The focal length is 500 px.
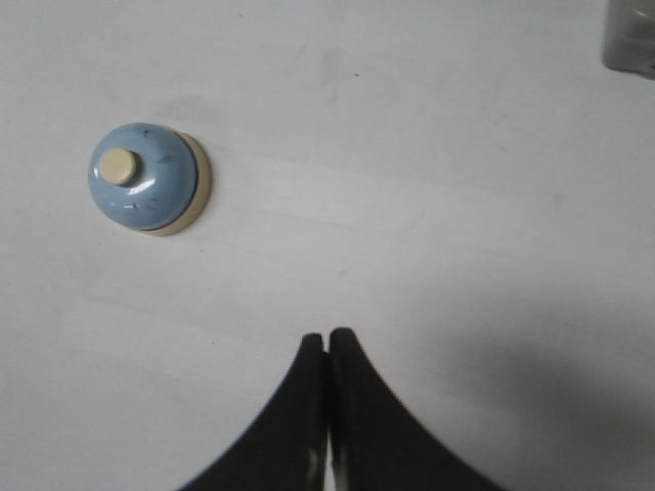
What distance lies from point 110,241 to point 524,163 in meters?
0.24

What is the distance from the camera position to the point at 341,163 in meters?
0.29

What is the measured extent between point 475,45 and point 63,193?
261 millimetres

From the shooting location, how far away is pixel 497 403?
0.26m

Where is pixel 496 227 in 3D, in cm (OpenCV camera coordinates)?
(9.1, -0.3, 26.7)

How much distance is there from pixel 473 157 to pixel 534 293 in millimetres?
78

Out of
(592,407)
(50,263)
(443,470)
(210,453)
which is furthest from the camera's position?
(50,263)

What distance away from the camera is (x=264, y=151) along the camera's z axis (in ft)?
0.97

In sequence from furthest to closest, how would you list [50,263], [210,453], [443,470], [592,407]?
[50,263], [210,453], [592,407], [443,470]

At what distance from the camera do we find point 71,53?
1.075 ft

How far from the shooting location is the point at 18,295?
1.029ft

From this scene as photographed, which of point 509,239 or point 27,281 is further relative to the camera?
point 27,281

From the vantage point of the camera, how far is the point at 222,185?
0.30m

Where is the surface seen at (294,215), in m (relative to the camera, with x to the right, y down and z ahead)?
(-0.017, -0.011, 0.288)

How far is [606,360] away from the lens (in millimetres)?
251

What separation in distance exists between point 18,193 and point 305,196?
0.19 metres

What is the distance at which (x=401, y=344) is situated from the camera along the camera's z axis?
269 millimetres

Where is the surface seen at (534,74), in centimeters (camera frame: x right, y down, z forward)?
(11.3, -8.6, 27.3)

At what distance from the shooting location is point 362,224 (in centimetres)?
28.0

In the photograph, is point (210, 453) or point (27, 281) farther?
point (27, 281)

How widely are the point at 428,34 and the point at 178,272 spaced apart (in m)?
0.20

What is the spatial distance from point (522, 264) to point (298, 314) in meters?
0.12
